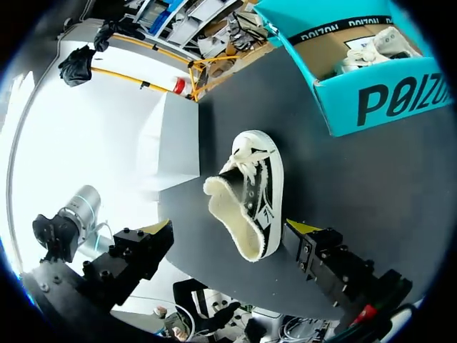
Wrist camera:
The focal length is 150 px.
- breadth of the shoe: 137 mm
